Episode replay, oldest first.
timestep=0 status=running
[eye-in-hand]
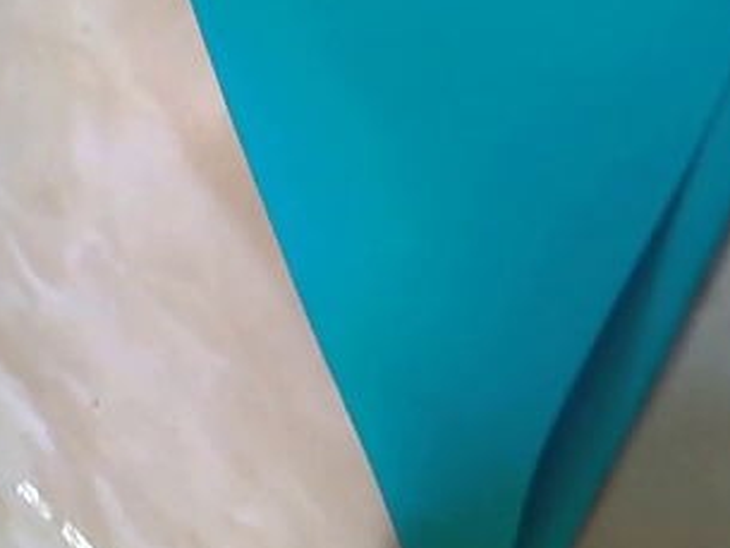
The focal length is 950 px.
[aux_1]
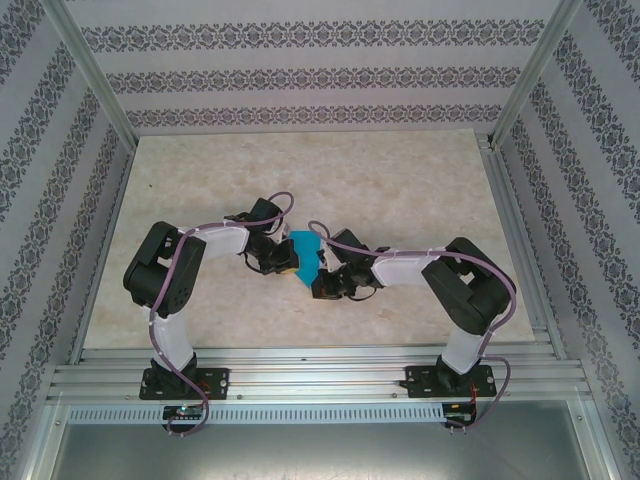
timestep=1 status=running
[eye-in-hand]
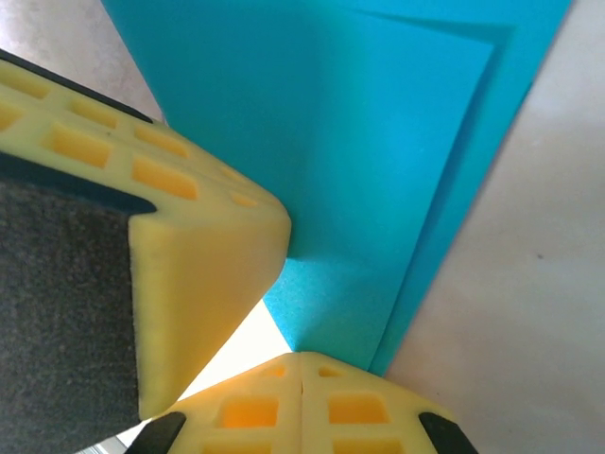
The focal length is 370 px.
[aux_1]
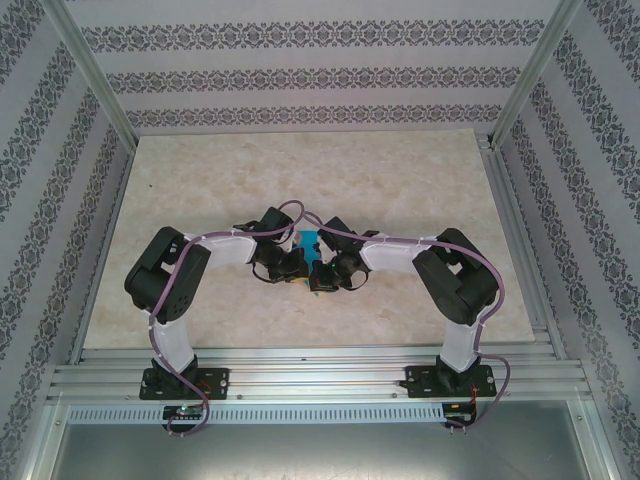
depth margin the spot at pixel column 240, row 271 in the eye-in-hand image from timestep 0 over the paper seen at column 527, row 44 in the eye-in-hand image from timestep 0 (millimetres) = 28
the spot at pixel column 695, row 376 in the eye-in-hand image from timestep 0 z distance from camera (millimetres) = 66
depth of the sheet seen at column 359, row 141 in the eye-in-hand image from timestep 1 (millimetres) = 64
